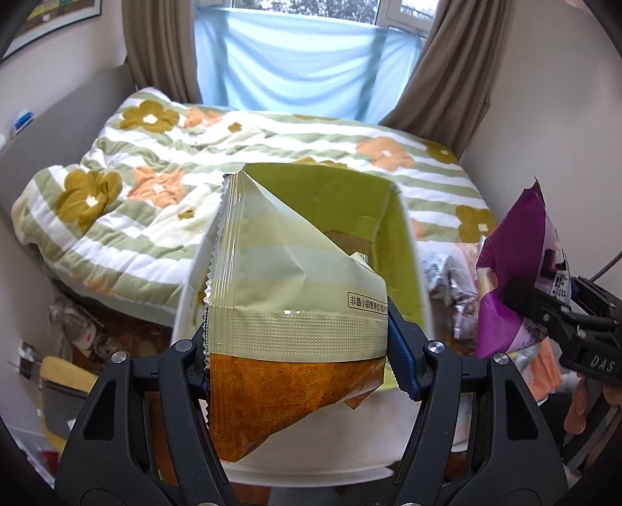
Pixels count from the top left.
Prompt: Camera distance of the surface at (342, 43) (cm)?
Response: The surface at (342, 43) lies at roughly 95.1 cm from the camera.

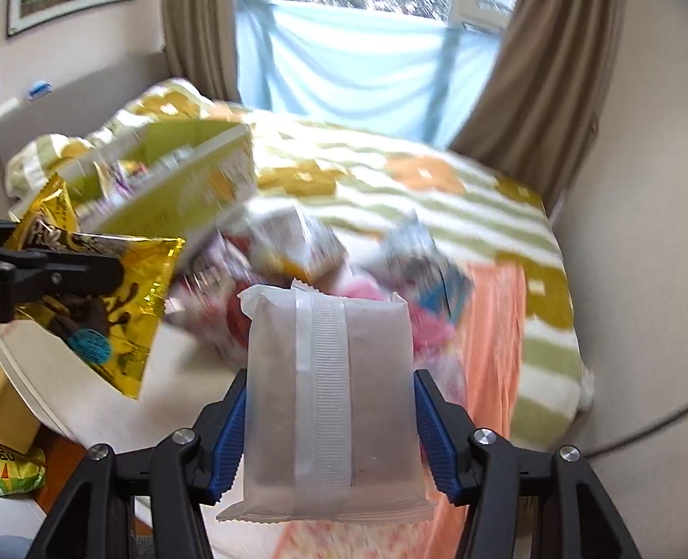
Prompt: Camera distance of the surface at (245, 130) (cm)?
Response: The surface at (245, 130) lies at roughly 32.8 cm from the camera.

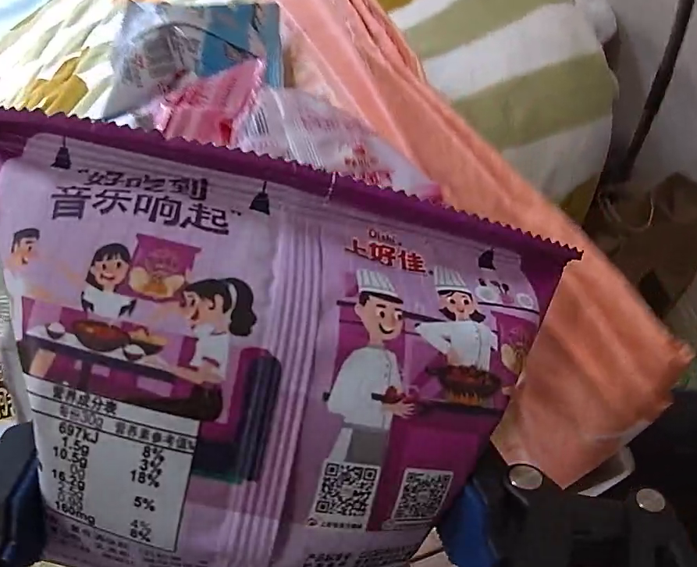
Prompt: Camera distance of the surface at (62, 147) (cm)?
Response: The surface at (62, 147) lies at roughly 6.6 cm from the camera.

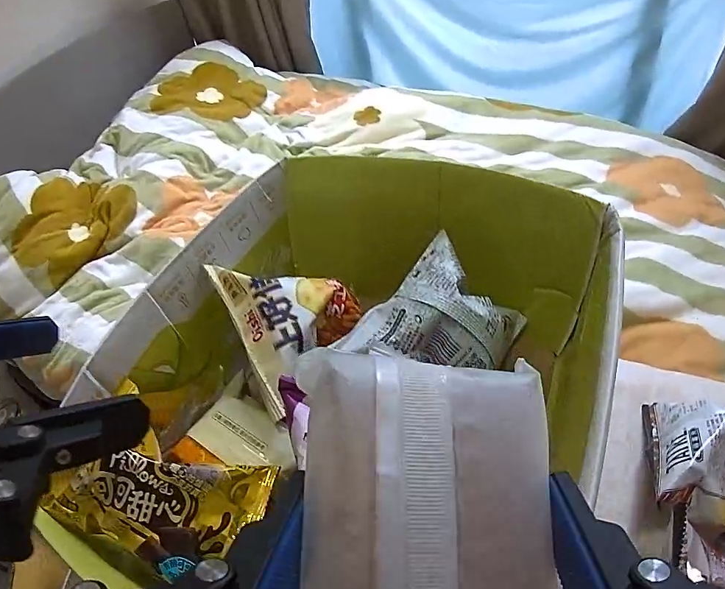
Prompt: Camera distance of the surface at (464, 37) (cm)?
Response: The surface at (464, 37) lies at roughly 115.1 cm from the camera.

